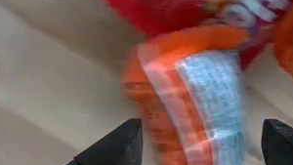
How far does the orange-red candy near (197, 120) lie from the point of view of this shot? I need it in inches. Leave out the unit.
3.7
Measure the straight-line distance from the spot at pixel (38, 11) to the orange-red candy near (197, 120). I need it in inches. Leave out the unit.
2.5
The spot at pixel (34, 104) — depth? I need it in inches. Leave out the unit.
4.8
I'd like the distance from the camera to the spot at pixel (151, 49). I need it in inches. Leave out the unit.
3.5
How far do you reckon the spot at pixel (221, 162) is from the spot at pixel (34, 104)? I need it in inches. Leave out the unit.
2.8
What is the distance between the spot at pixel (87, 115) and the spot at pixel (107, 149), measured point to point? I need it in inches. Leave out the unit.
1.7
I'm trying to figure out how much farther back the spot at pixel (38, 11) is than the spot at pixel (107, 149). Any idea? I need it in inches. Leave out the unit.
1.1
